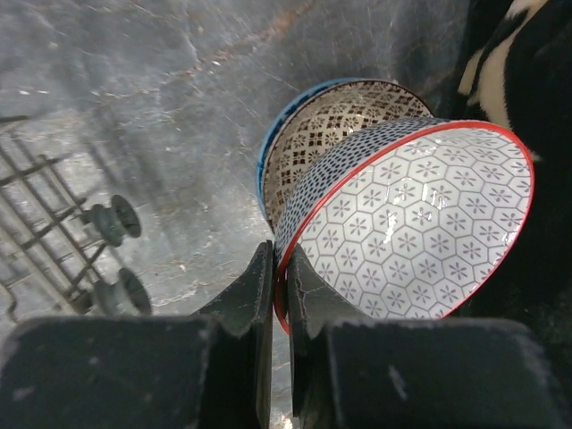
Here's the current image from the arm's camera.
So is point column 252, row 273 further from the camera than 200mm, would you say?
no
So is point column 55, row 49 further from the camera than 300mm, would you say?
no
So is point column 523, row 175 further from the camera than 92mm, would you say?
yes
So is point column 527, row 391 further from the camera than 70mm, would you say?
no
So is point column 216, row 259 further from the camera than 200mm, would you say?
yes
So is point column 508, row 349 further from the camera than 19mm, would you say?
yes
